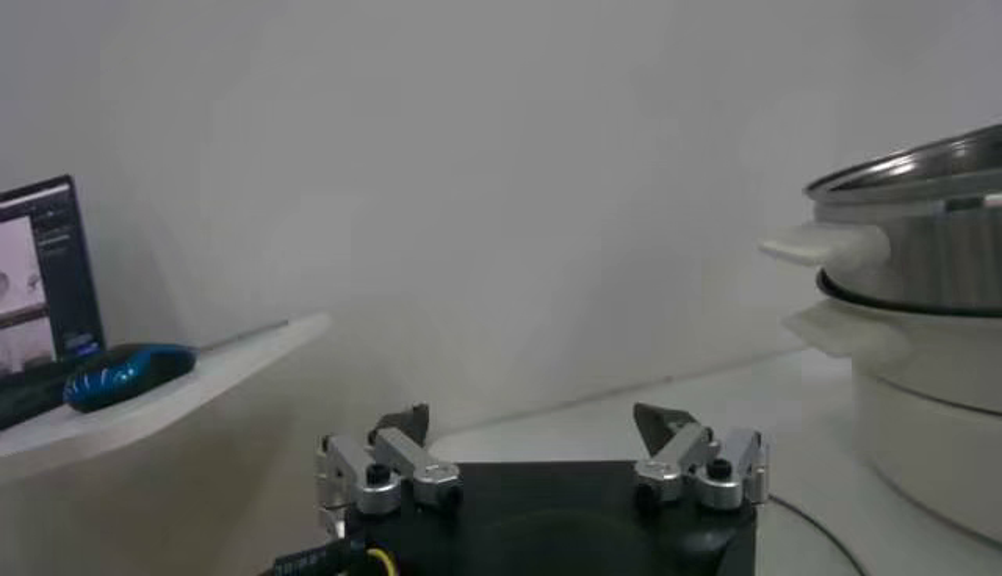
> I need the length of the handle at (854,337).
approximately 78 mm
